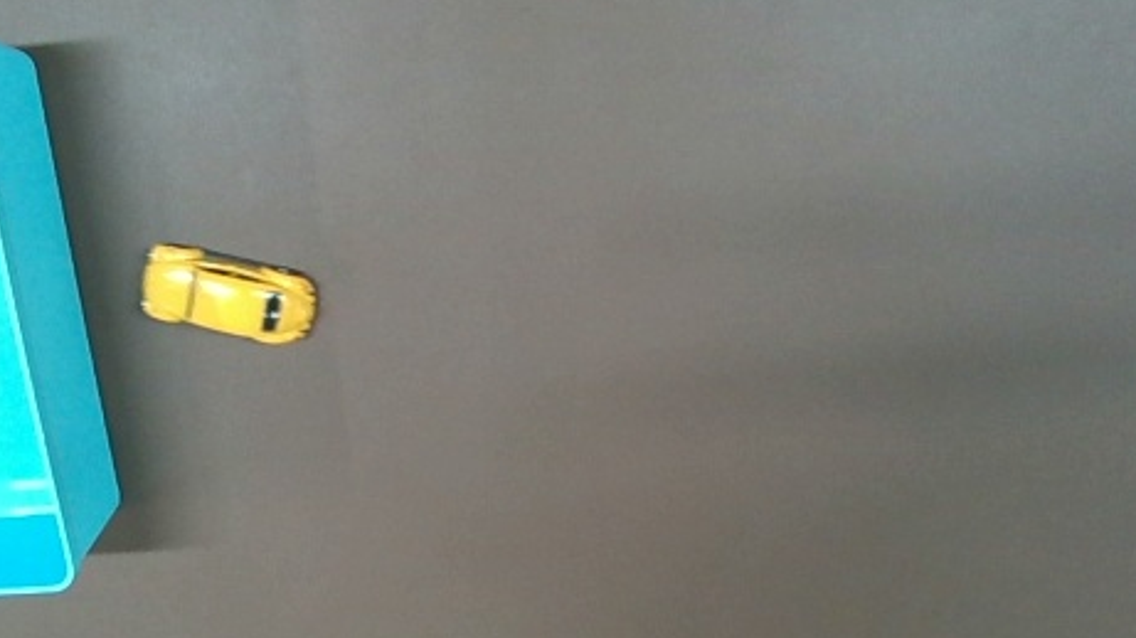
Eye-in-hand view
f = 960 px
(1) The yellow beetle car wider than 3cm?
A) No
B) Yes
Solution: B
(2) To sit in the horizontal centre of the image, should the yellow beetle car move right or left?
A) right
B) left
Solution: A
